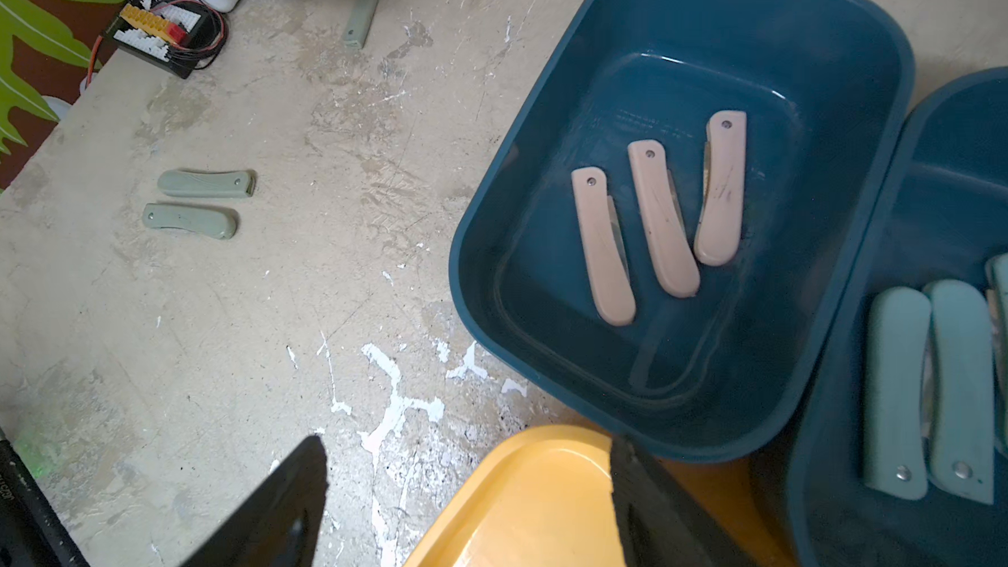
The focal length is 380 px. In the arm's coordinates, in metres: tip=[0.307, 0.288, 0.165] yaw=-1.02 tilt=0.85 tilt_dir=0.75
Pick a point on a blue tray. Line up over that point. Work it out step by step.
Blue tray: at (691, 38)
Going straight down, the gripper lands at: (519, 422)
Error right in the picture ≈ 0.126 m
Error up in the picture ≈ 0.224 m
Picture right, in the arm's axes = (cos(yaw), sin(yaw)) = (cos(-1.02), sin(-1.02)) = (0.523, -0.852)
Picture up, in the arm's axes = (-sin(yaw), cos(yaw)) = (0.852, 0.523)
Move = error right × picture right + error up × picture up = 0.126 × (0.523, -0.852) + 0.224 × (0.852, 0.523) = (0.257, 0.010) m
Target = tip + move = (0.307, 0.288) + (0.257, 0.010) = (0.564, 0.298) m
Distance to move = √(0.257² + 0.010²) = 0.257 m
Lined up before moving (within 0.02 m)? 0.257 ≥ 0.02, so no
